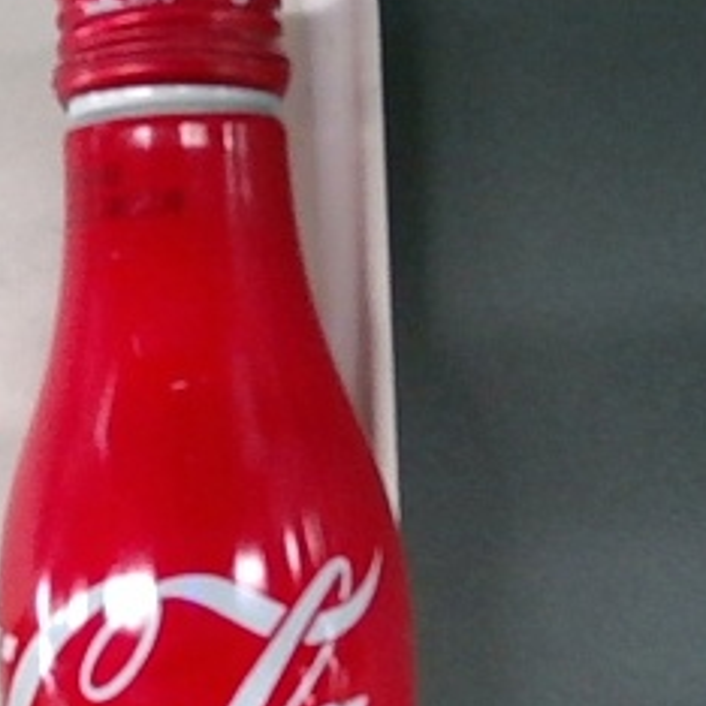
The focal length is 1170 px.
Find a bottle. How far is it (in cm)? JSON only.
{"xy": [203, 571], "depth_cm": 13.0}
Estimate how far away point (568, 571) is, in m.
0.176
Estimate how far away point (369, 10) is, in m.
0.162
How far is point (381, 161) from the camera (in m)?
0.164
